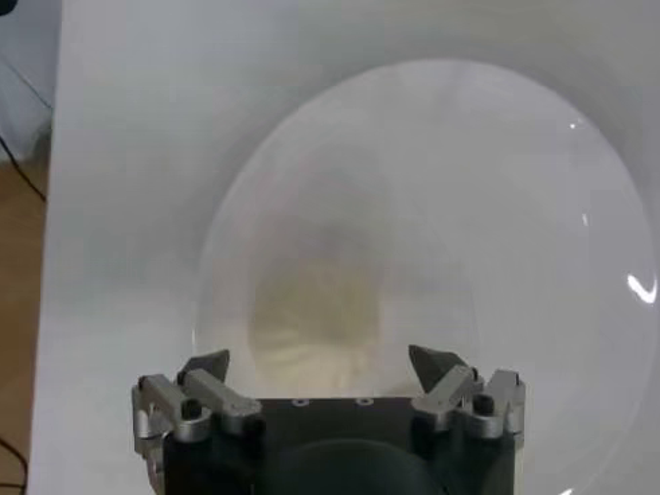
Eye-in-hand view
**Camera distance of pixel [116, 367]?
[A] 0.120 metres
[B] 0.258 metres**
[B] 0.258 metres

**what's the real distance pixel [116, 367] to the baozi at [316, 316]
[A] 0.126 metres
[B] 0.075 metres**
[A] 0.126 metres

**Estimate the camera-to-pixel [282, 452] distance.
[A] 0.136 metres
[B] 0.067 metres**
[A] 0.136 metres

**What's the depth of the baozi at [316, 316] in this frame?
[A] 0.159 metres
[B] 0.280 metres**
[B] 0.280 metres

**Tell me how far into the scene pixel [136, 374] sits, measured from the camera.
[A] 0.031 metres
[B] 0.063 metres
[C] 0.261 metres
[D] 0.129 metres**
[C] 0.261 metres

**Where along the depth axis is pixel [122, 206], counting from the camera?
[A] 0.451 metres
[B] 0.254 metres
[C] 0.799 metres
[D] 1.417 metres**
[B] 0.254 metres

